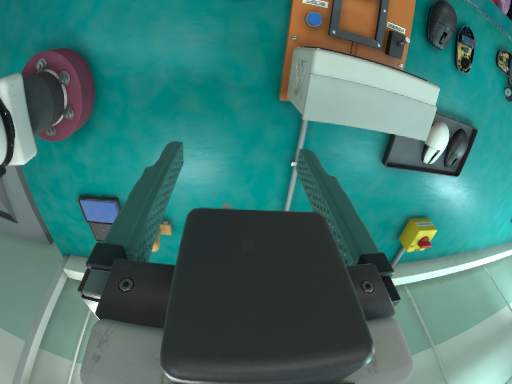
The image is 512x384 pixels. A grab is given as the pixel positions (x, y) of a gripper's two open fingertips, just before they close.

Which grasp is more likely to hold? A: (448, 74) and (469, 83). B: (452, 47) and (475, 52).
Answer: B

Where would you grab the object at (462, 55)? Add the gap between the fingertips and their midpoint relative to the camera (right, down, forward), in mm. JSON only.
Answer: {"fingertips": [[452, 45], [475, 53]], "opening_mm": 85, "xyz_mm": [434, -297, 300]}

